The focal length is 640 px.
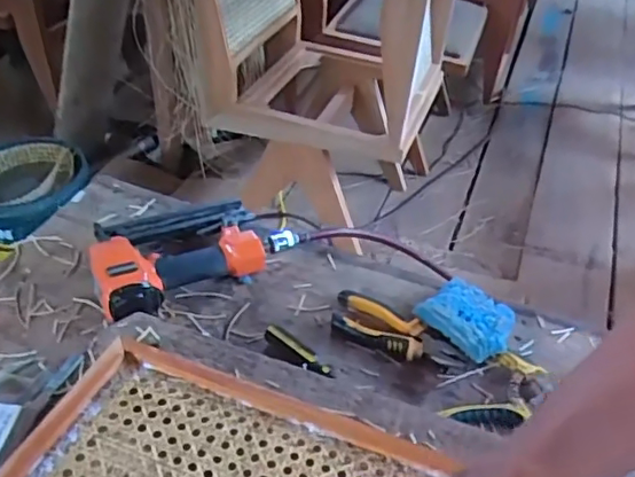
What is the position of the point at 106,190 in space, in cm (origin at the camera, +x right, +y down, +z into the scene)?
(-29.2, -6.6, 88.7)

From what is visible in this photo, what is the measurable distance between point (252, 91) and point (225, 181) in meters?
0.31

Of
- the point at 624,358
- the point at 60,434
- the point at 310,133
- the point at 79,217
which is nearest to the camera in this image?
the point at 624,358

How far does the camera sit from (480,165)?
2.50 m

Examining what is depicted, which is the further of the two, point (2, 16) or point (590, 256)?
point (590, 256)

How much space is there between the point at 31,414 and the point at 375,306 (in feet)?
1.25

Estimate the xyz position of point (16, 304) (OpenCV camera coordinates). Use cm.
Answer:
(-34.1, 7.5, 72.6)

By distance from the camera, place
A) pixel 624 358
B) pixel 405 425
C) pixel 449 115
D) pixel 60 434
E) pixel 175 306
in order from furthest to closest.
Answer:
pixel 449 115
pixel 175 306
pixel 405 425
pixel 60 434
pixel 624 358

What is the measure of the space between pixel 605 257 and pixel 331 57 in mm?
1075

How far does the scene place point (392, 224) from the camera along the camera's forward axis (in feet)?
7.00

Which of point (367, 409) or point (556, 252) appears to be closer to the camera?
point (367, 409)

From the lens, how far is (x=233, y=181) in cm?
209.4

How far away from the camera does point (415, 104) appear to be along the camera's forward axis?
71.53 inches

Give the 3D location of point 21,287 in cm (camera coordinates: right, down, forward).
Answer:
(-34.6, 5.7, 74.9)

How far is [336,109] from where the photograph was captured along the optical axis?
1952mm

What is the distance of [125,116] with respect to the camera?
2160 mm

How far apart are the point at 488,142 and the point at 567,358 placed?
2.03 meters

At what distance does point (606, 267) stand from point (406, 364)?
1537 mm

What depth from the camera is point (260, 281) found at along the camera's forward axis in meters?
0.79

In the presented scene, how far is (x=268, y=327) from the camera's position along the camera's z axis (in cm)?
71.8

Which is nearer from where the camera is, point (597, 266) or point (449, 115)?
point (597, 266)

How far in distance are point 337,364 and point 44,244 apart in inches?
15.58

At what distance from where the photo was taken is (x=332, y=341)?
74.2 centimetres
